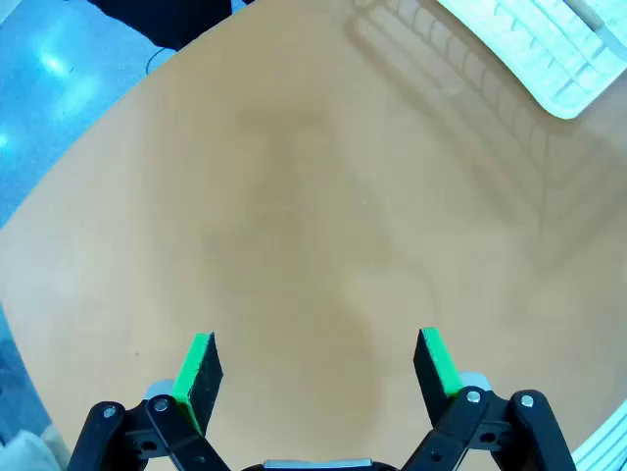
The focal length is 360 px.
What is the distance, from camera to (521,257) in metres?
0.278

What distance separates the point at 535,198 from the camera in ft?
0.922

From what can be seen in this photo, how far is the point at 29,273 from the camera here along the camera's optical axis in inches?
13.52

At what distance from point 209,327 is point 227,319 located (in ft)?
0.065

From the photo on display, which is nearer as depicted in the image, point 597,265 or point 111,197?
point 597,265

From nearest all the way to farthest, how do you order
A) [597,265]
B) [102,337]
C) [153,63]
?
[597,265] < [102,337] < [153,63]

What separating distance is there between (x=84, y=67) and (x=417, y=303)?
1871mm

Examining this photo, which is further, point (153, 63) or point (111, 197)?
point (153, 63)

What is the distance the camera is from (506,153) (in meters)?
0.288

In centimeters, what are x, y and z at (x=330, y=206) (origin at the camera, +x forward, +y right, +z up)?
(30.3, 1.6, 2.9)

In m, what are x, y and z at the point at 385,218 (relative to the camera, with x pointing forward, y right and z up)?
(0.296, 0.062, 0.019)

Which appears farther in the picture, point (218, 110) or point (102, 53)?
point (102, 53)

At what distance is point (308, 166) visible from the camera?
1.016 ft

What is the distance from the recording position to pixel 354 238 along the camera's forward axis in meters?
0.298

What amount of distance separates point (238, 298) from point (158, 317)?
8.6cm

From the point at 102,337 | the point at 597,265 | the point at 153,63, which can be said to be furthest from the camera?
the point at 153,63

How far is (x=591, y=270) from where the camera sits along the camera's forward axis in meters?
0.266

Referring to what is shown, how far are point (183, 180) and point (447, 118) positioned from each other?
0.255m

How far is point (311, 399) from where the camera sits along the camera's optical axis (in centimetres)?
28.7

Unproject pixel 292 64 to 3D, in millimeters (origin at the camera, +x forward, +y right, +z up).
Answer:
(324, -20, 175)

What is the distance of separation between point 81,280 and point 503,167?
0.440m

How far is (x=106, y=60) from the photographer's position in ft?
4.419

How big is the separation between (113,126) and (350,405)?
1.238ft
